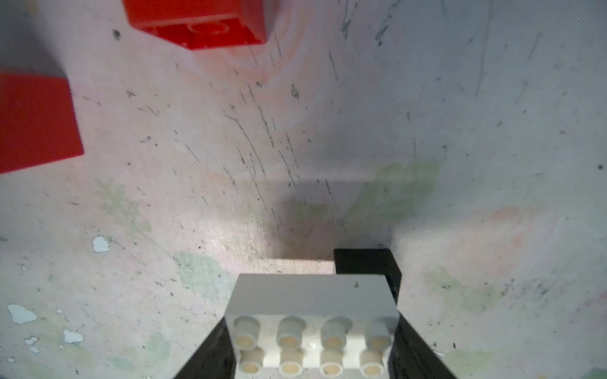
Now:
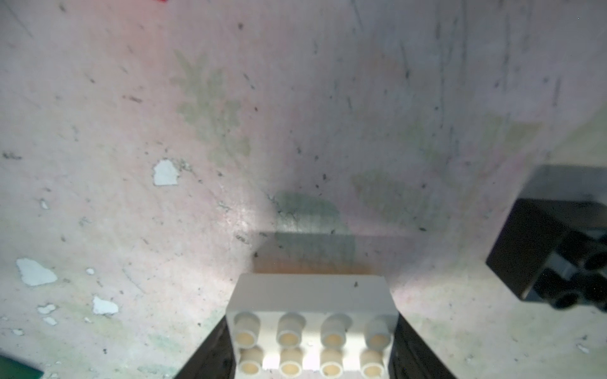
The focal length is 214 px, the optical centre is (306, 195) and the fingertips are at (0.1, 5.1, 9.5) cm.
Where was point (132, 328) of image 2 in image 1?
[95, 352]
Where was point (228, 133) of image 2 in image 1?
[135, 219]
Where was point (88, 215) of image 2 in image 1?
[53, 273]
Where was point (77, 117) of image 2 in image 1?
[40, 215]
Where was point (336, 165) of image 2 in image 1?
[207, 234]
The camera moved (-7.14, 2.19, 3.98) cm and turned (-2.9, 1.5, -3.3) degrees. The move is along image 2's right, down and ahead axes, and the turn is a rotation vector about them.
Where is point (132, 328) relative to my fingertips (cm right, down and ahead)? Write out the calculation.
Match in image 1: (95, 352)
Lens distortion: small
Corrected for the turn = (95, 352) rotated by (2.9, -1.5, 3.3) degrees = (83, 328)
Disparity in x = 83 - 132 = -49 px
Pixels from centre = 83 - 306 = -223 px
Depth = (focal length * move right - pixels from centre * move ahead) / disparity = (214 * (-7.14) - (-223) * 3.98) / (-49) = (-1527.96 - (-887.54)) / (-49) = -640.42 / (-49) = 13.1 cm
Right of the camera ≈ -10.8 cm
Down from the camera ≈ 7.6 cm
From the fingertips = (right, down, depth) - fingertips = (-10.8, 7.6, 13.1) - (0.1, 5.1, 9.5) = (-10.9, 2.5, 3.6) cm
Between the fingers? no
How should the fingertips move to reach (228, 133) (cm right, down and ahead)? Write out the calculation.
Match in image 1: (135, 219)
Lens distortion: small
Corrected for the turn = (135, 219) rotated by (2.9, -1.5, 3.3) degrees = (125, 198)
Disparity in x = 125 - 228 = -103 px
Pixels from centre = 125 - 306 = -181 px
Depth = (focal length * move right - pixels from centre * move ahead) / disparity = (214 * (-7.14) - (-181) * 3.98) / (-103) = (-1527.96 - (-720.38)) / (-103) = -807.58 / (-103) = 7.8 cm
Right of the camera ≈ -2.9 cm
Down from the camera ≈ -2.1 cm
From the fingertips = (right, down, depth) - fingertips = (-2.9, -2.1, 7.8) - (0.1, 5.1, 9.5) = (-3.0, -7.2, -1.7) cm
Between the fingers? no
